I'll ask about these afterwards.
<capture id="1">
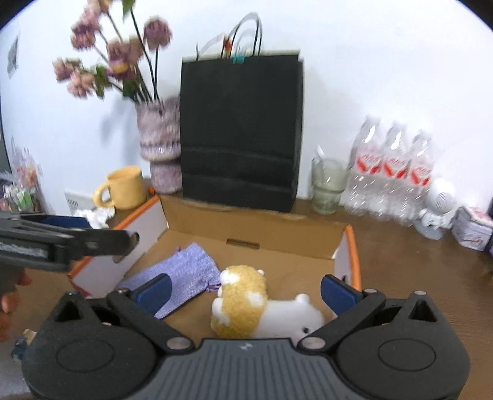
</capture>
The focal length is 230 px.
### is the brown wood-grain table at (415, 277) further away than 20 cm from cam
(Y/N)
Y

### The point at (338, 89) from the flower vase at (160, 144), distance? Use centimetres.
42.1 cm

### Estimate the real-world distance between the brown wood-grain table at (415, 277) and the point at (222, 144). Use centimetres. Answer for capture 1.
44.9 cm

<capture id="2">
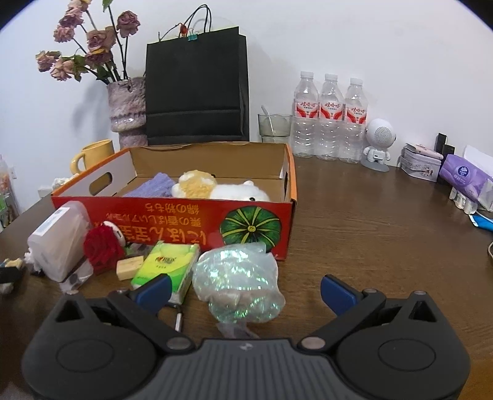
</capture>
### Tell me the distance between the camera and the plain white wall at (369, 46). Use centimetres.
40.3 cm

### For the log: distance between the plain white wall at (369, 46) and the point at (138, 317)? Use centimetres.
69.6 cm

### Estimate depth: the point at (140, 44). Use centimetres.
48.9 cm

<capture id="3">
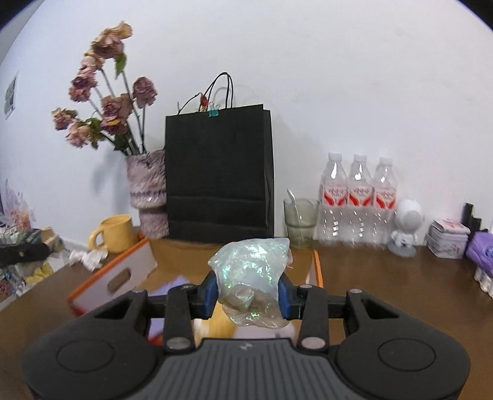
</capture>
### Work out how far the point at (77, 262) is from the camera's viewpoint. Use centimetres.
47.2 cm

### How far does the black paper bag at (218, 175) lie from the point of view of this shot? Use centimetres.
49.6 cm

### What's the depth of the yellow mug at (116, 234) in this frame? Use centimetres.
52.0 cm

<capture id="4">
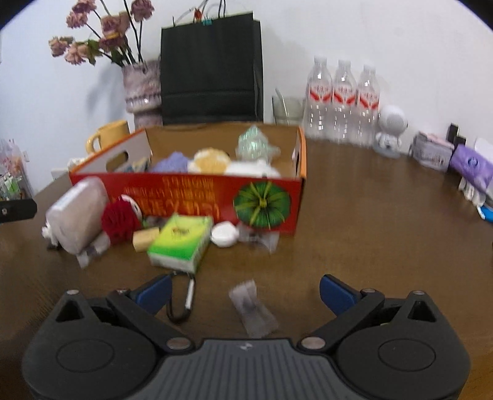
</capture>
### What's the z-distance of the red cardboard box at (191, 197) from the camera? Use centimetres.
24.2 cm

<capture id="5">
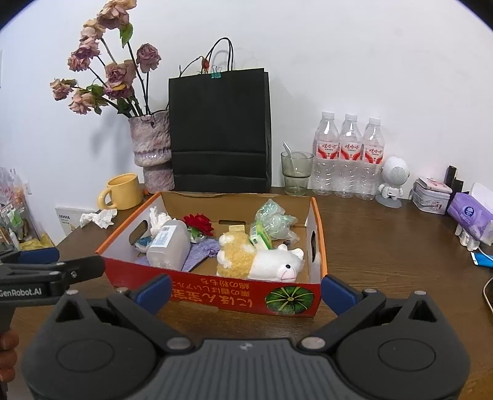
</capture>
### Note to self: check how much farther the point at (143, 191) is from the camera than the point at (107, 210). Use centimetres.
11.2 cm

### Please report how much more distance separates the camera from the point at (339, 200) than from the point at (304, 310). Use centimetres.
31.2 cm

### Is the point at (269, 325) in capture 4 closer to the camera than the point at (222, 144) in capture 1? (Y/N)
Y

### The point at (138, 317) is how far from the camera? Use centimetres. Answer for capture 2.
6.6 cm

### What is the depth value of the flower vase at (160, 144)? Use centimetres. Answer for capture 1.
48.9 cm

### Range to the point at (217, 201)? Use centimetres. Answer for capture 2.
20.6 cm

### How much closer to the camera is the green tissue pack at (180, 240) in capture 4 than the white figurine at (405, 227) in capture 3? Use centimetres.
24.0 cm

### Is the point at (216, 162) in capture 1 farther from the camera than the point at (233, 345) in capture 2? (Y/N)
Y

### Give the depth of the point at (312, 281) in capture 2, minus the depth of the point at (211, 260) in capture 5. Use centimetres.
-17.3 cm

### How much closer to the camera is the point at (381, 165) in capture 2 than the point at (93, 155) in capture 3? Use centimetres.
21.0 cm

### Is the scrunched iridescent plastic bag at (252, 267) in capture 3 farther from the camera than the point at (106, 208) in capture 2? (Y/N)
N

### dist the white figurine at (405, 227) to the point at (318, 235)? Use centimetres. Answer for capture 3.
22.8 cm

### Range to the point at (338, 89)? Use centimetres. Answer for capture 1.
40.5 cm

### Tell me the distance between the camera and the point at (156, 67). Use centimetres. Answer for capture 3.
54.8 cm

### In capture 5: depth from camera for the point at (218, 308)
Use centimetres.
30.2 cm

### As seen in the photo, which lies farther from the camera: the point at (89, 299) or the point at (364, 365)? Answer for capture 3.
the point at (89, 299)

